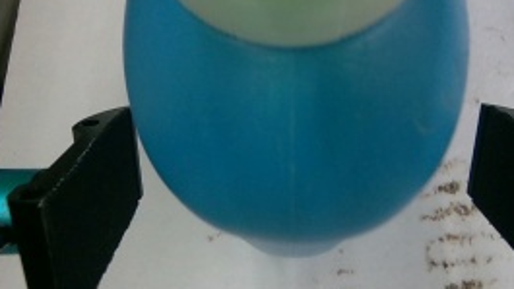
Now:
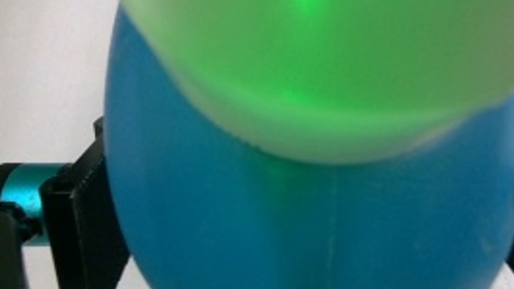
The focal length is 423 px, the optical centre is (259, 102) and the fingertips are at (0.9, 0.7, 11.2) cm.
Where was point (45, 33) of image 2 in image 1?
[68, 22]
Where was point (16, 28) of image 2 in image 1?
[42, 16]
